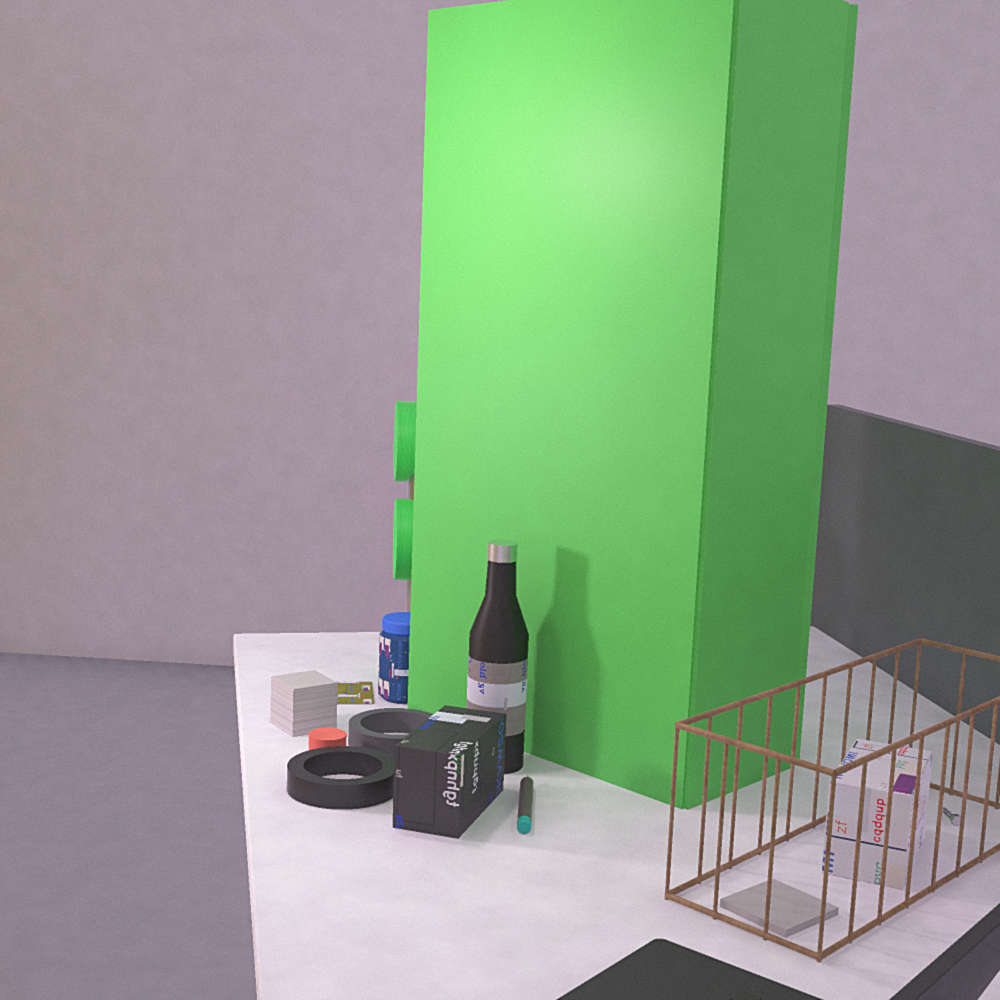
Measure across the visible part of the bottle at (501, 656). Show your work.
Physical span ≈ 5.9 cm
Edge pixels: (468, 655), (527, 657)
Span in the image = √((527 − 468)² + (657 − 655)²) = 59 px
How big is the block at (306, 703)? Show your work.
Physical span ≈ 7.0 cm
Edge pixels: (271, 702), (336, 704)
Span in the image = √((336 − 271)² + (704 − 702)²) = 65 px
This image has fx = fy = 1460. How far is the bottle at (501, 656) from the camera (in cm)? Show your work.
Distance from the camera = focal length × physical span ÷ span in the image = 1460 × 5.9 ÷ 59 = 146.0 cm
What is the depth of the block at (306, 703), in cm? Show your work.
Distance from the camera = focal length × physical span ÷ span in the image = 1460 × 7.0 ÷ 65 = 157.2 cm
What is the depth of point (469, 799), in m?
1.315
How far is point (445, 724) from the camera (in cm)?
136.2
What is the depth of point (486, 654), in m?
1.440
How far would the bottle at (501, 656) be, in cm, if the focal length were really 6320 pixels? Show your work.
Distance from the camera = focal length × physical span ÷ span in the image = 6320 × 5.9 ÷ 59 = 632.0 cm
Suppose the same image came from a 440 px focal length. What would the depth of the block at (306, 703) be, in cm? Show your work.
Distance from the camera = focal length × physical span ÷ span in the image = 440 × 7.0 ÷ 65 = 47.4 cm
